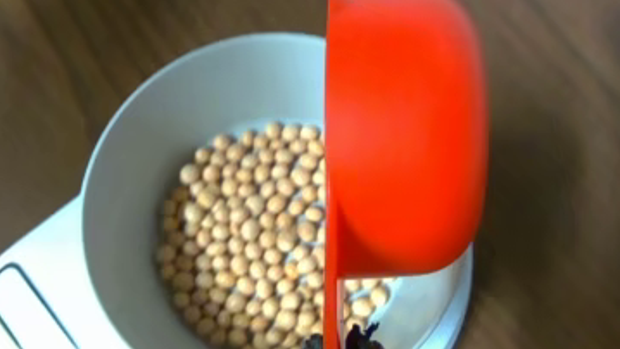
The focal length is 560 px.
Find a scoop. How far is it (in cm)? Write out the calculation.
Position in the image: (404, 66)
Edges: (326, 182), (483, 183)
Size in pixels = √((483 - 326)² + (183 - 182)²) = 157 px
Real size ≈ 2.8 cm
Distance = focal length · real size / size in pixels = 560 · 2.8 / 157 = 10.0 cm
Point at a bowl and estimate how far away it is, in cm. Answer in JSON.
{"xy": [244, 83], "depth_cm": 20.3}
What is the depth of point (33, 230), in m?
0.232
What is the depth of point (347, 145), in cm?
9.3
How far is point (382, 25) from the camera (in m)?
0.100
